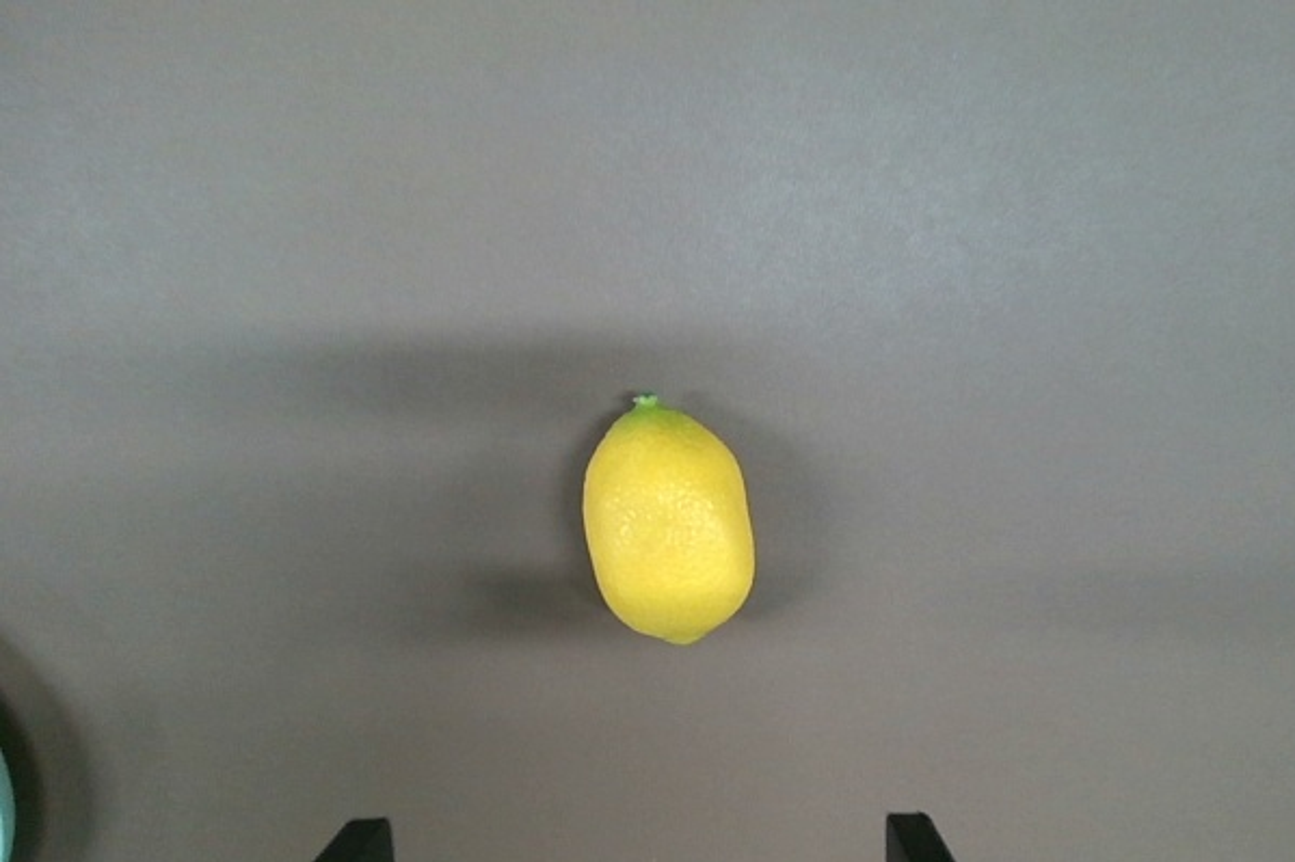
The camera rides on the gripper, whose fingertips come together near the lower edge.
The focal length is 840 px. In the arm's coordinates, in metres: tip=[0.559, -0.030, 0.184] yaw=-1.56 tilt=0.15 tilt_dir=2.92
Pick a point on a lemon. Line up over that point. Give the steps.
Lemon: pixel (669, 523)
Spot straight below the gripper: (673, 599)
Offset right in the picture ≈ -0.001 m
Offset up in the picture ≈ 0.027 m
Picture right, in the arm's axes = (cos(yaw), sin(yaw)) = (cos(-1.56), sin(-1.56)) = (0.011, -1.000)
Picture up, in the arm's axes = (-sin(yaw), cos(yaw)) = (1.000, 0.011)
Move = offset right × picture right + offset up × picture up = -0.001 × (0.011, -1.000) + 0.027 × (1.000, 0.011) = (0.027, 0.001) m
Goal = tip + move = (0.559, -0.030) + (0.027, 0.001) = (0.586, -0.029) m
Length of the move = √(0.027² + 0.001²) = 0.027 m
Lined up before moving (within 0.02 m)? 0.027 ≥ 0.02, so no
